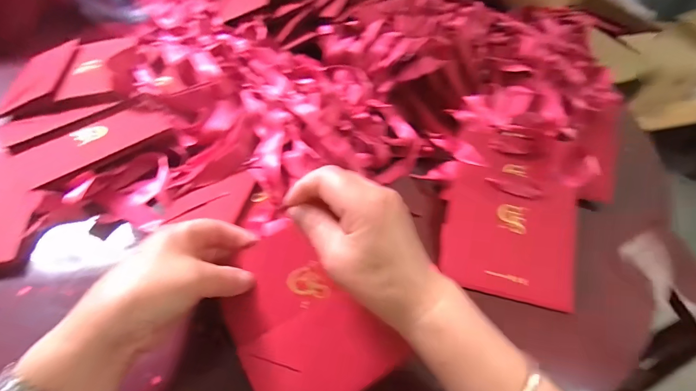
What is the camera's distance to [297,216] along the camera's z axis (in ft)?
0.769

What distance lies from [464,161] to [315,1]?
344 millimetres

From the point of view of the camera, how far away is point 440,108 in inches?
19.05

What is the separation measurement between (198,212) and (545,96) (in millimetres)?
448

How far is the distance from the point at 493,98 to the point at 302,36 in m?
0.303

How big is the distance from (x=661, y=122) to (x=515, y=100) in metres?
1.260

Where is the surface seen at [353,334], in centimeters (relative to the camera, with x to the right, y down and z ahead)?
(0.4, 10.5, 25.3)

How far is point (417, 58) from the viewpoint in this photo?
46.8 cm

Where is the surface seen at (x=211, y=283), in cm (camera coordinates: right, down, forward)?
(-9.7, 6.2, 23.7)

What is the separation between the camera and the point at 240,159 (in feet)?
1.249

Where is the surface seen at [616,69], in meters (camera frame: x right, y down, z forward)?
(1.068, -0.501, 1.325)

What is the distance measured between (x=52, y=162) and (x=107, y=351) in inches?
10.46

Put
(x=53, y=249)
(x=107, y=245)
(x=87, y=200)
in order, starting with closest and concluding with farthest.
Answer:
(x=87, y=200) → (x=53, y=249) → (x=107, y=245)

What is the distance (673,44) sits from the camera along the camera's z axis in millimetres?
1177

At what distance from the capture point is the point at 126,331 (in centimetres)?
19.7

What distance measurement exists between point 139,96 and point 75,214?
16.1 centimetres

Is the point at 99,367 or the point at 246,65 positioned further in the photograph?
the point at 246,65

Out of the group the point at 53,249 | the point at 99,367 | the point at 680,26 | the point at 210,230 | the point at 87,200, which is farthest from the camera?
the point at 680,26

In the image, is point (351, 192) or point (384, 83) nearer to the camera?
point (351, 192)

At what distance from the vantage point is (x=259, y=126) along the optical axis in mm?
391

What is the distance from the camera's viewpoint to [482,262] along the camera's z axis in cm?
35.8

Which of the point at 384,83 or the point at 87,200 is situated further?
the point at 384,83

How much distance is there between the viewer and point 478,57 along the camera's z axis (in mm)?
510
